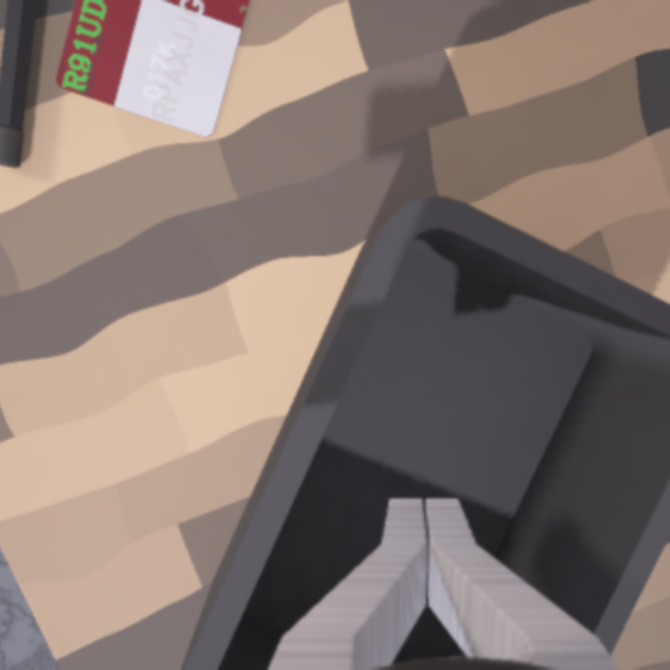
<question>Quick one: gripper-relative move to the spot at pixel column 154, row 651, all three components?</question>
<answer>Left: 0.100 m; down: 0.086 m; forward: 0.041 m</answer>
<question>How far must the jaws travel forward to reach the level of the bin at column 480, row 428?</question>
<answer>0.067 m</answer>
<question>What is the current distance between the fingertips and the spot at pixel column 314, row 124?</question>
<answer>0.142 m</answer>
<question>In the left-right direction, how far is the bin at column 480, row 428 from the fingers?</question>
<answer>Right: 0.027 m</answer>
